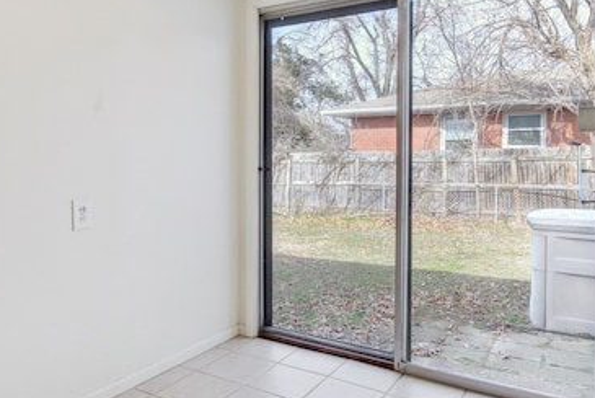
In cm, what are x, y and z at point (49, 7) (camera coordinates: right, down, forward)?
(-104, -80, 190)

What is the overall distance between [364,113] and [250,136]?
0.75 meters

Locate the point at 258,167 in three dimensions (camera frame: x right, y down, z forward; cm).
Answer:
(-25, -21, 306)

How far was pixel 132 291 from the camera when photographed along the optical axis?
2.42 metres

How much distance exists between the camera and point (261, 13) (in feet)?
9.77

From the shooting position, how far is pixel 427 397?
245cm

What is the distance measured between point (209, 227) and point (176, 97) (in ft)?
2.64

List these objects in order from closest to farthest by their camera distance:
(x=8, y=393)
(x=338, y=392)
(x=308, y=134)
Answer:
(x=8, y=393)
(x=338, y=392)
(x=308, y=134)

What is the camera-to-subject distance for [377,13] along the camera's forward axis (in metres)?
2.66

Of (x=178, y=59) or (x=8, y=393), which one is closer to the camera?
(x=8, y=393)

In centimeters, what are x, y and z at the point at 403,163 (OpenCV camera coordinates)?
(55, -20, 262)

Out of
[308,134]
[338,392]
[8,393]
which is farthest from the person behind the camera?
[308,134]

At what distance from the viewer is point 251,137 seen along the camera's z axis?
10.0ft

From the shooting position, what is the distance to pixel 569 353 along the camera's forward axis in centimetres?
241

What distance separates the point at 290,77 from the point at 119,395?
197 cm

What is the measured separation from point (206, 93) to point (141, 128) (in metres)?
0.54

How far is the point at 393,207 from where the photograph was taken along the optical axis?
2.72 metres

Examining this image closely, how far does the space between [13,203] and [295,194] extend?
5.28ft

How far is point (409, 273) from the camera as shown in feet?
8.89

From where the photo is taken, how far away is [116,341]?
2352 mm

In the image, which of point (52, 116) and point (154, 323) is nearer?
point (52, 116)

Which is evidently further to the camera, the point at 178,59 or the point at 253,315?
the point at 253,315

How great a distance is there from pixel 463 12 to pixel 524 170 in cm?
83
